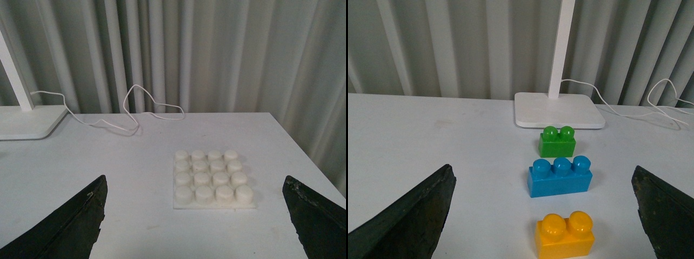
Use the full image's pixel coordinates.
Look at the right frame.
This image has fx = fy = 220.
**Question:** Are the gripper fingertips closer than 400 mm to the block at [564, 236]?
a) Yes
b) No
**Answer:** a

